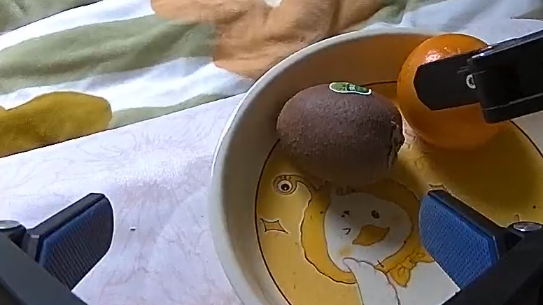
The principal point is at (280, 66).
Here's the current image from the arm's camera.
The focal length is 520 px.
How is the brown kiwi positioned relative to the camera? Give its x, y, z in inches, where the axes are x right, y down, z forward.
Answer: 1.3, 0.9, 9.1
